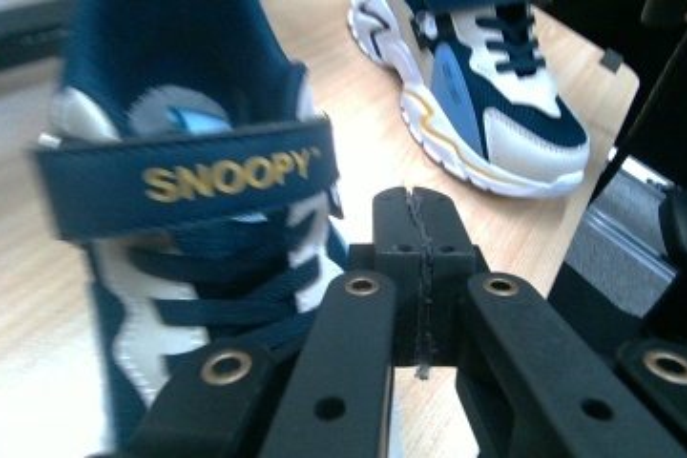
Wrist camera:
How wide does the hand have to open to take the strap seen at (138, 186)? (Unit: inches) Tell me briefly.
I'd estimate 0.8 inches.
